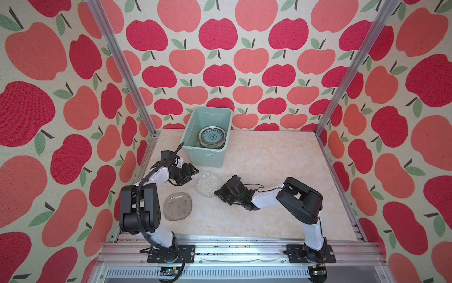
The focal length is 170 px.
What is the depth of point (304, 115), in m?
1.176
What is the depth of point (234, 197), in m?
0.796
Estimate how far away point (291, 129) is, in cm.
127.5
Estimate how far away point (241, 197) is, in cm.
74.2
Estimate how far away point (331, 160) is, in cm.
112.6
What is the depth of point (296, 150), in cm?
113.6
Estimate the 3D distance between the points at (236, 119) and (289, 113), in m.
0.362
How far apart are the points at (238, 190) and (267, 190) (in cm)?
13.5
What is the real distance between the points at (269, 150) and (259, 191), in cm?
48.6
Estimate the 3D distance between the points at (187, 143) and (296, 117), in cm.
75.7
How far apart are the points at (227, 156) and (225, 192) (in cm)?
30.3
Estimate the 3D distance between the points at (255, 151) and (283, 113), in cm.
32.1
